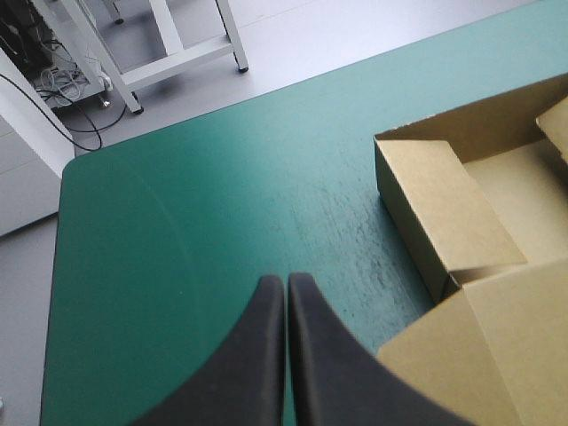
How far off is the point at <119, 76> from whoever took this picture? 2.03m, roughly.
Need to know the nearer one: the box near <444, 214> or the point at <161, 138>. The box near <444, 214> is in front.
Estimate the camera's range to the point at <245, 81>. Roughly 2.10m.
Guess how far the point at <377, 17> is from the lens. Maybe 2.19m.
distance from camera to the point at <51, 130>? The camera is 1.76m from the point at <51, 130>.
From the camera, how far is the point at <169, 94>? About 2.16m.
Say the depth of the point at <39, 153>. Its depth is about 1.58m.
